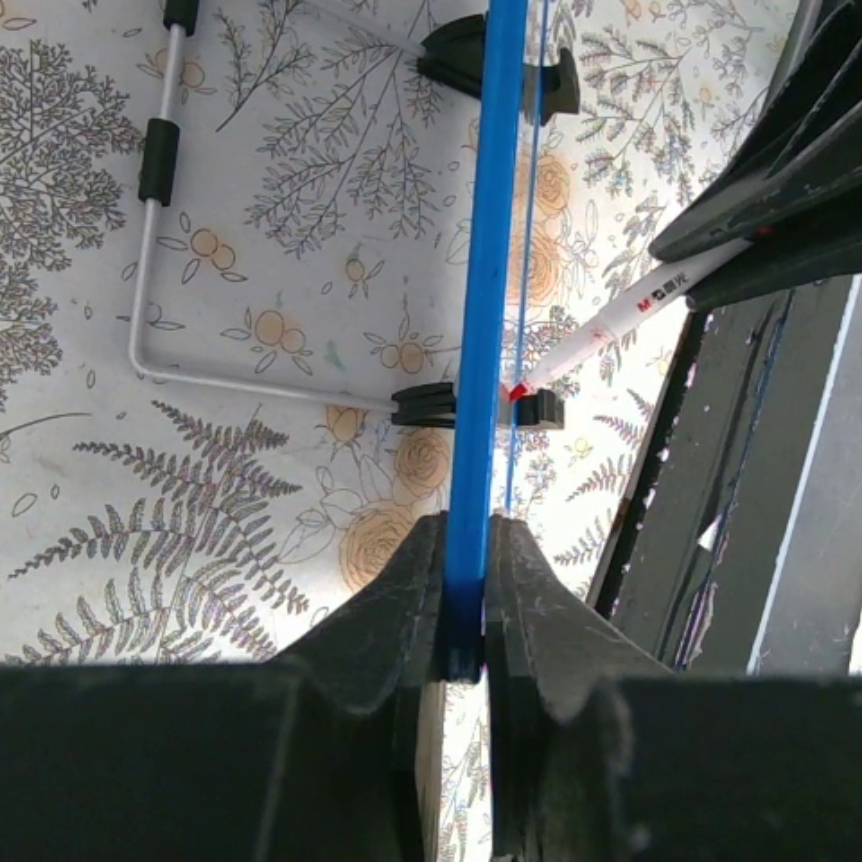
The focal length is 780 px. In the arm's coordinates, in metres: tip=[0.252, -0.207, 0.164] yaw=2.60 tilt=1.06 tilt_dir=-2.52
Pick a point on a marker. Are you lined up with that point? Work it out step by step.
Marker: at (629, 320)
Where the gripper would land if lowered vertically: (228, 510)
Gap right in the picture ~ 0.068 m
Gap up in the picture ~ 0.055 m
Picture right, in the arm's axes = (cos(yaw), sin(yaw)) = (cos(2.60), sin(2.60)) = (-0.857, 0.516)
Picture up, in the arm's axes = (-sin(yaw), cos(yaw)) = (-0.516, -0.857)
Move = gap right * picture right + gap up * picture up = 0.068 * (-0.857, 0.516) + 0.055 * (-0.516, -0.857) = (-0.087, -0.012) m
Goal = tip + move = (0.252, -0.207) + (-0.087, -0.012) = (0.165, -0.219) m
Distance to move = sqrt((-0.087)**2 + (-0.012)**2) = 0.088 m
Lined up (within 0.02 m)? 0.088 >= 0.02, so no
